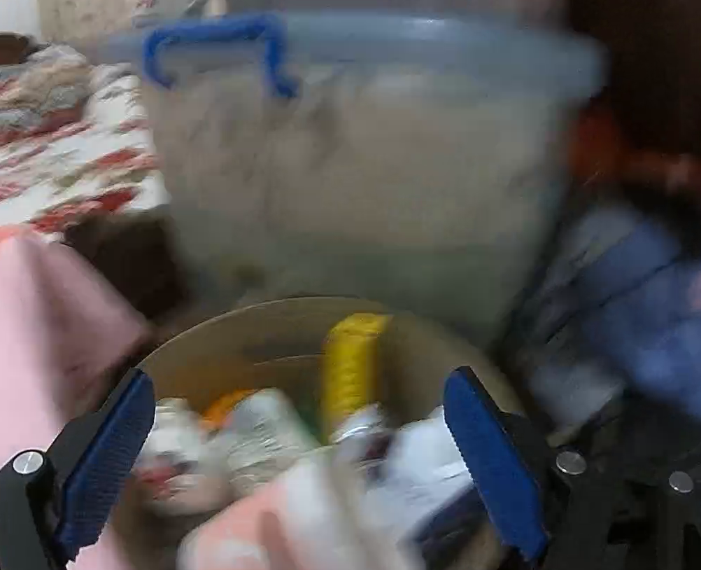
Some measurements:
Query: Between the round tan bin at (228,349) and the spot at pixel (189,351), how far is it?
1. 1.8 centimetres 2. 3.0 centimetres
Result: 2
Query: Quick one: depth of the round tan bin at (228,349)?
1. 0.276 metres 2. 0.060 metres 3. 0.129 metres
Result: 1
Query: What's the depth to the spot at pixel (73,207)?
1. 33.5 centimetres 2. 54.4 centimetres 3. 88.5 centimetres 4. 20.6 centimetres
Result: 2
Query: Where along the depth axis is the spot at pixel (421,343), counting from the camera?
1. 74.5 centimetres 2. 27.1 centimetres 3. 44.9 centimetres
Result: 2
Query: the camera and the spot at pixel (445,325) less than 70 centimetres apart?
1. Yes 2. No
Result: 1
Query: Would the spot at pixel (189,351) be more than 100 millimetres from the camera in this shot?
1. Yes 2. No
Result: 1
